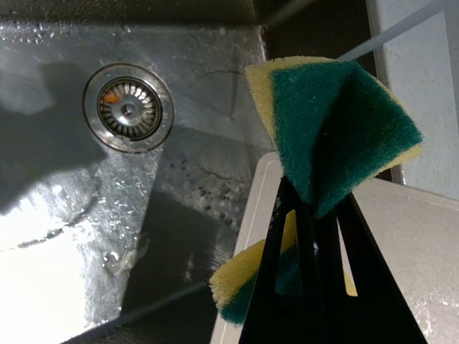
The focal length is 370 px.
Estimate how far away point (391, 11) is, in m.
0.519
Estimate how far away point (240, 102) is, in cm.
61.3
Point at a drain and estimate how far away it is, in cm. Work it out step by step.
Location: (127, 101)
Edge pixels: (84, 93), (171, 122)
Size in pixels = √((171 - 84)² + (122 - 93)²) = 92 px
True size ≈ 11.7 cm
Distance = focal length × true size / size in pixels = 370 × 11.7 / 92 = 47.1 cm
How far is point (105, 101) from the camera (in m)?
0.489
